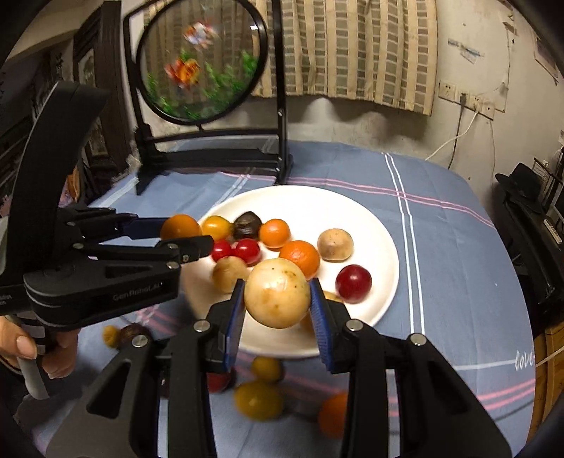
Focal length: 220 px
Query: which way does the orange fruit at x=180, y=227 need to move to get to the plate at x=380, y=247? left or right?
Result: Right.
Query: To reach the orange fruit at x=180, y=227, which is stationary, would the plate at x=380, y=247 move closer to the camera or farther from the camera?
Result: Closer.
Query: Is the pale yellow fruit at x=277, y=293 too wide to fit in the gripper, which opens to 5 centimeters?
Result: No.
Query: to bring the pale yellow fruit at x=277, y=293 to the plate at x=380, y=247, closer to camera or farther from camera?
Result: Farther.
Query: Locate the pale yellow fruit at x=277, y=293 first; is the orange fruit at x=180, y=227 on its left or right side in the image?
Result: Left.
